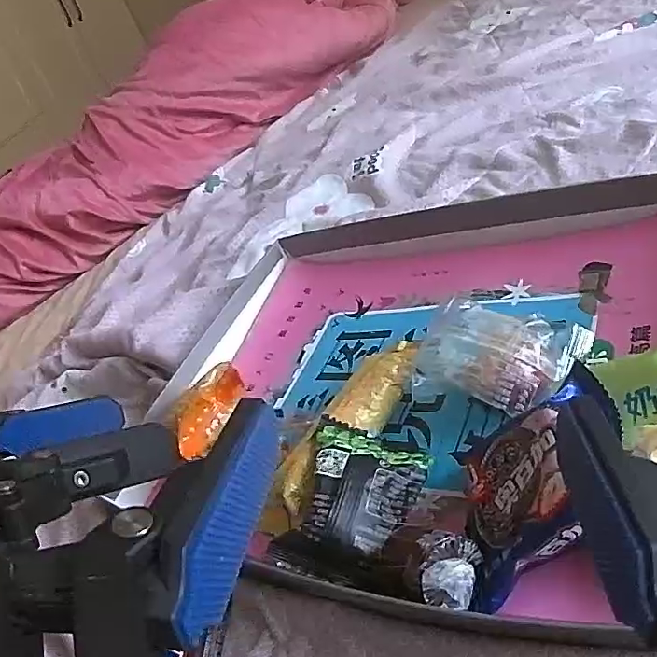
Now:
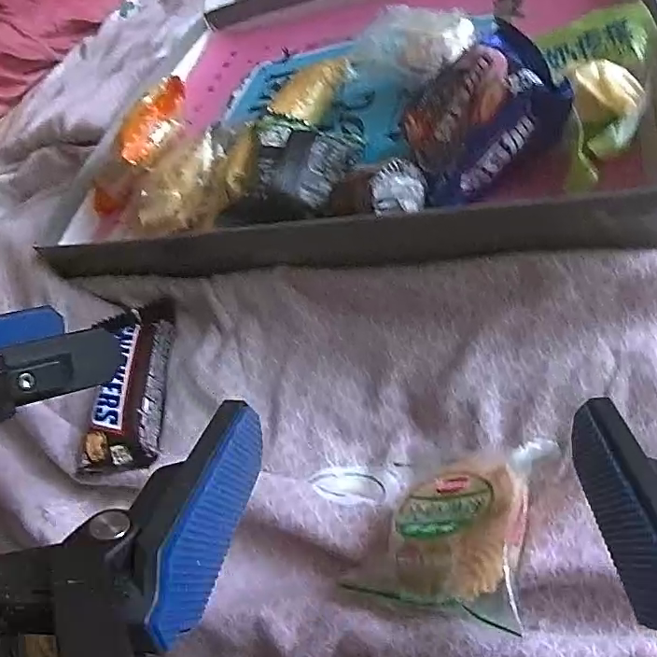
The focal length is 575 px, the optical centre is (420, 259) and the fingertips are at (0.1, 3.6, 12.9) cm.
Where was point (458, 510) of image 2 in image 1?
out of view
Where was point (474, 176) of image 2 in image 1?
[531, 559]
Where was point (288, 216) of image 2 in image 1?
[340, 572]
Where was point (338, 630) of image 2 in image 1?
out of view
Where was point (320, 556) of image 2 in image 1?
out of view
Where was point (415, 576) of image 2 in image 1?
out of view
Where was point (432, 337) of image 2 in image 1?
out of view
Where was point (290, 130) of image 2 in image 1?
[349, 455]
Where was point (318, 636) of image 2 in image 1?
out of view
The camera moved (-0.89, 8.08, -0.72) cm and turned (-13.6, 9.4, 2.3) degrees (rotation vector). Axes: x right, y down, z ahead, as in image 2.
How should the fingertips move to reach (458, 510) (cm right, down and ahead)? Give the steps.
In image 1: out of view, so can't triangulate
Estimated depth ≈ 13.0 cm
Right of the camera ≈ 0.9 cm
Down from the camera ≈ 6.1 cm
Offset = (right, down, depth) - fingertips = (0.9, 6.1, 13.0) - (0.1, 3.6, 12.9) = (0.8, 2.5, 0.1) cm
Would closing now pinch that exact spot? no
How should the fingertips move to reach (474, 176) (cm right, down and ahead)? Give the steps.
In image 1: (531, 559)
Lens distortion: too large to triangulate
Estimated depth ≈ 19.1 cm
Right of the camera = (x - centre x) · depth / focal length = (474 - 420) · 19.1 / 575 = 1.8 cm
Down from the camera = (y - centre y) · depth / focal length = (176 - 259) · 19.1 / 575 = -2.8 cm
Offset = (right, down, depth) - fingertips = (1.8, -2.8, 19.1) - (0.1, 3.6, 12.9) = (1.7, -6.4, 6.2) cm
Would closing now pinch that exact spot? no
